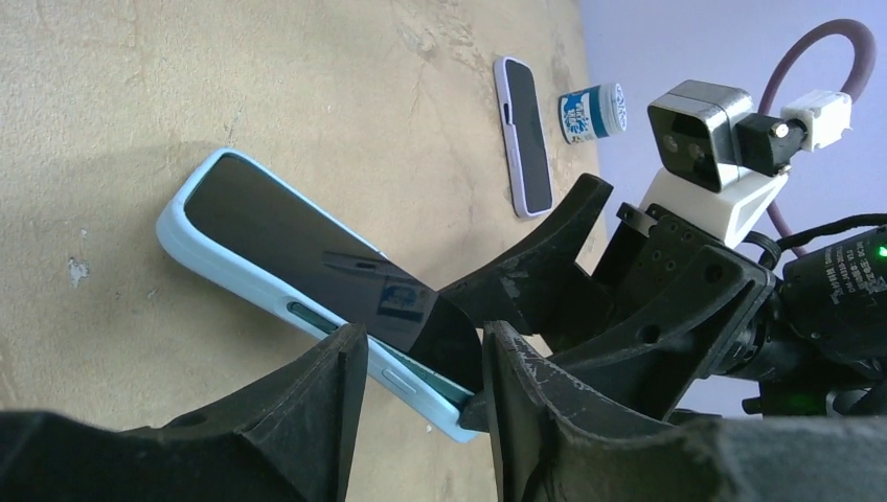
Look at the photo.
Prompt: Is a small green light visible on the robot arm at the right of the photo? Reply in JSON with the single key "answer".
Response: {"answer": "yes"}

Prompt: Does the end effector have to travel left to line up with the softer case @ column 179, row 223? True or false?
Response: true

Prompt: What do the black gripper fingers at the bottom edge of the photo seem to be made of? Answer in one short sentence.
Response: They seem to be made of black plastic.

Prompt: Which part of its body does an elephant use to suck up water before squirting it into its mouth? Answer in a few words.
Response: Its trunk

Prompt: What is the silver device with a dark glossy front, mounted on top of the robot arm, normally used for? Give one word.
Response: Imaging

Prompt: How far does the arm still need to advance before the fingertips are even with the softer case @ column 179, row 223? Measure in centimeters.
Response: 1.8 centimetres

